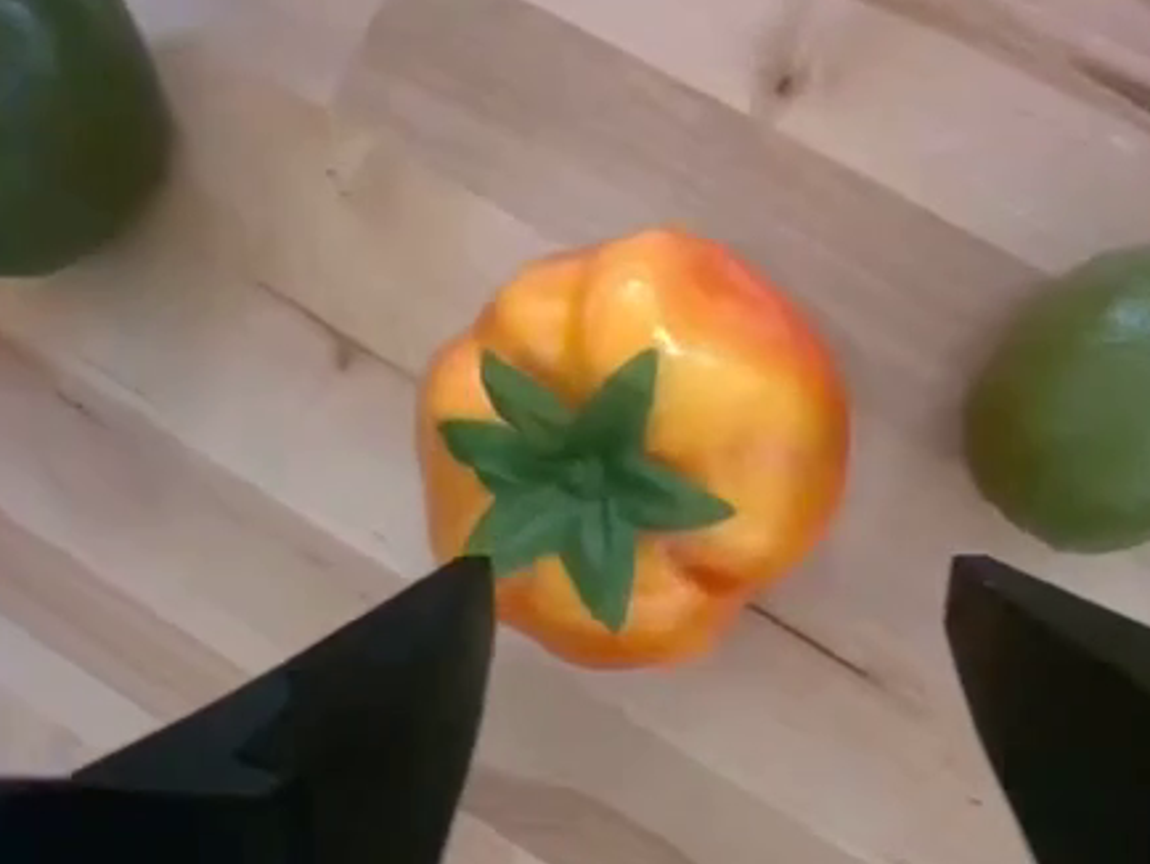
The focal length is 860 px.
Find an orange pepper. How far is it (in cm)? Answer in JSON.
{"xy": [645, 499], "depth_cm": 13.7}
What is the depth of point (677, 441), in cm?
13.8
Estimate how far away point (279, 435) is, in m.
0.216
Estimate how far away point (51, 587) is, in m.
0.232
